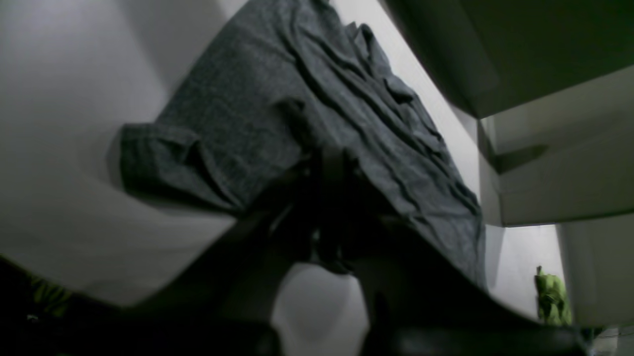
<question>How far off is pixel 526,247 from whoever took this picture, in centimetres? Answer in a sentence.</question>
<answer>The z-distance from the camera to pixel 526,247 is 79.5 centimetres.</answer>
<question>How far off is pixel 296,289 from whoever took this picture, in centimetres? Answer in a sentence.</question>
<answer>The z-distance from the camera to pixel 296,289 is 26.6 centimetres.</answer>
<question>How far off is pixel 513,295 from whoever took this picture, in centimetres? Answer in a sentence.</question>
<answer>The z-distance from the camera to pixel 513,295 is 63.8 centimetres.</answer>
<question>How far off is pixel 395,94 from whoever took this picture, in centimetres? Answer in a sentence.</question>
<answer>The z-distance from the camera to pixel 395,94 is 48.9 centimetres.</answer>
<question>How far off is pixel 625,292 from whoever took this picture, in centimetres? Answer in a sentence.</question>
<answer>The z-distance from the camera to pixel 625,292 is 101.7 centimetres.</answer>
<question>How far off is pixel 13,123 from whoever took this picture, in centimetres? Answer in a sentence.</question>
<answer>The z-distance from the camera to pixel 13,123 is 16.5 centimetres.</answer>
